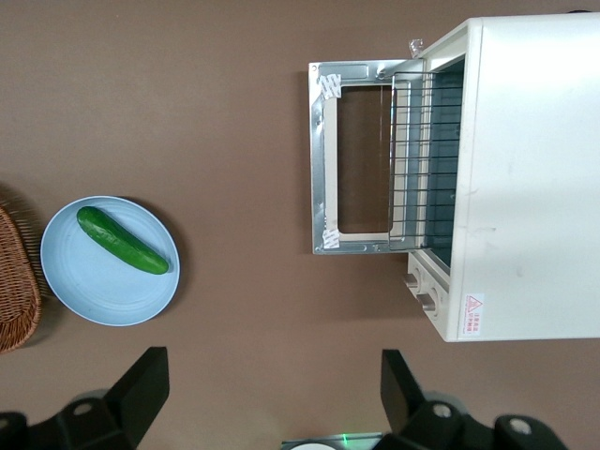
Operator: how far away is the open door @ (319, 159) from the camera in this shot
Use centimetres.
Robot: 54.8 cm
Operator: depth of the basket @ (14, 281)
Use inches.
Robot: 23.9 in
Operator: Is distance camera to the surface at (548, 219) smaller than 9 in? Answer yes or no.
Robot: no
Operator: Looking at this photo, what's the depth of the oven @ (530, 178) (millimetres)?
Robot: 384 mm
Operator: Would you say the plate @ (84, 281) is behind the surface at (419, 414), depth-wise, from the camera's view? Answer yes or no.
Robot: yes
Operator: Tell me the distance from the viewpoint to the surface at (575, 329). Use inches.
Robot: 17.0 in
